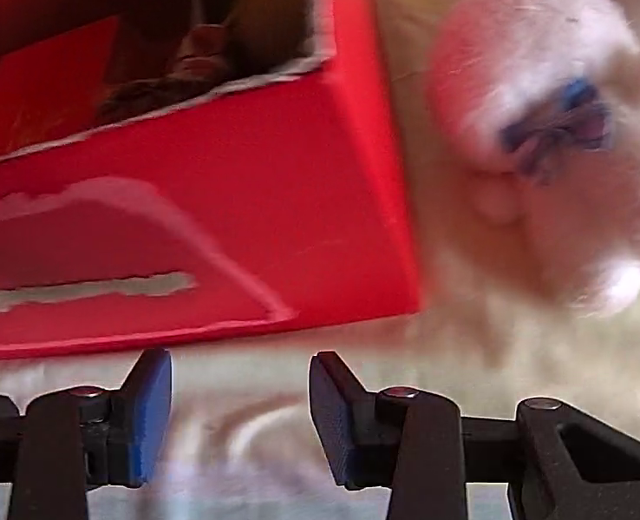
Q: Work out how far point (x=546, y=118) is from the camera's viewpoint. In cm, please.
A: 19
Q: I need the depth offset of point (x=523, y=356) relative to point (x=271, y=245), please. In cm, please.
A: 3
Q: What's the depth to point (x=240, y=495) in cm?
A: 20
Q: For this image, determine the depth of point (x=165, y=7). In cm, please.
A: 30
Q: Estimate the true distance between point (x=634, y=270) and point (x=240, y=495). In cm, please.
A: 14
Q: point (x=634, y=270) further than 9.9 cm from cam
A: yes
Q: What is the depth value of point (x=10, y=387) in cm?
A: 25
